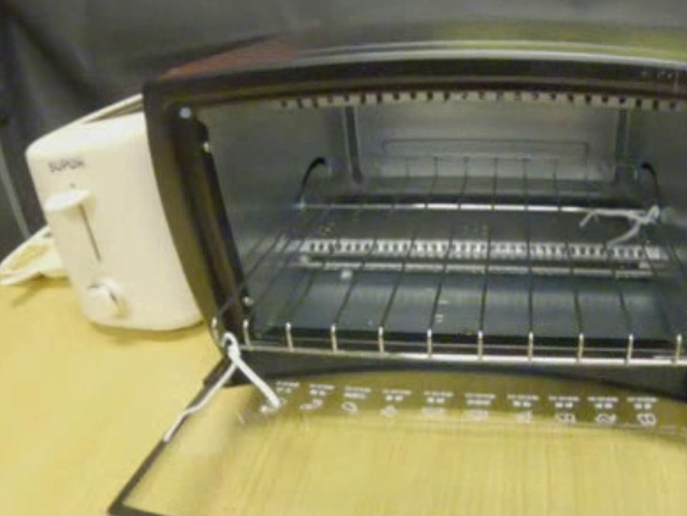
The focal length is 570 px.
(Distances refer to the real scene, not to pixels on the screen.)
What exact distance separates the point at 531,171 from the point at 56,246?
368 millimetres

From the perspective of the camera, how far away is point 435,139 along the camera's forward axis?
447 millimetres

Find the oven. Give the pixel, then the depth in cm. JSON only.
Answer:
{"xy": [524, 206], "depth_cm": 39.9}

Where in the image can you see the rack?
(470, 293)

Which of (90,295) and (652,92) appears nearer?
(652,92)

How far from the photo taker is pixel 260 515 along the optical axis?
9.10 inches

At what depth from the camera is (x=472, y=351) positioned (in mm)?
266

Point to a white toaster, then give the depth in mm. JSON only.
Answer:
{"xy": [111, 223], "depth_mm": 328}

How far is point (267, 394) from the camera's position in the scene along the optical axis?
29.1 centimetres

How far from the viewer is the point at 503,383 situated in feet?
0.932

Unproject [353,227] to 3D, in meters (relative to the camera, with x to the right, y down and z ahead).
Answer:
(0.006, -0.025, 0.402)

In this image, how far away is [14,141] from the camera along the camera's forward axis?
770 mm

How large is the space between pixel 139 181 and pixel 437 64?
0.190 m

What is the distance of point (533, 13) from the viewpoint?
555mm

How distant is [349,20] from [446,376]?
0.504 m

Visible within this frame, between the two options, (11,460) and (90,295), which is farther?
(90,295)

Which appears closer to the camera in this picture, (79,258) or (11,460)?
(11,460)

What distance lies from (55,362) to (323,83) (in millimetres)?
306

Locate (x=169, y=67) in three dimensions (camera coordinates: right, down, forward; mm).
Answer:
(-240, -285, 677)

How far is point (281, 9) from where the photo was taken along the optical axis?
24.33 inches
